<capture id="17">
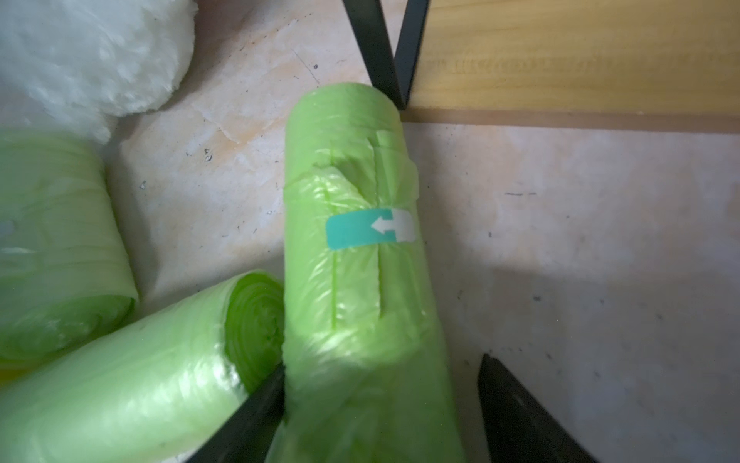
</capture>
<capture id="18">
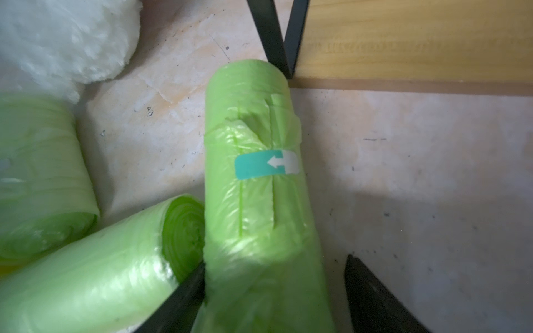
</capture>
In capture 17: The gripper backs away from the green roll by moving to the right.
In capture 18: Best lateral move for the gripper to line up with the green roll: left.
